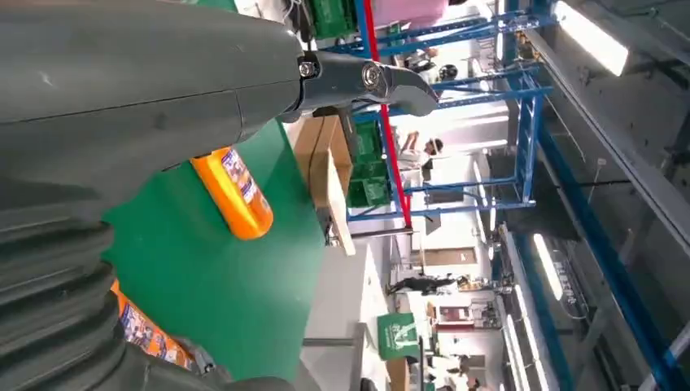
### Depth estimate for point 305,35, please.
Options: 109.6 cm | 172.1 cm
109.6 cm

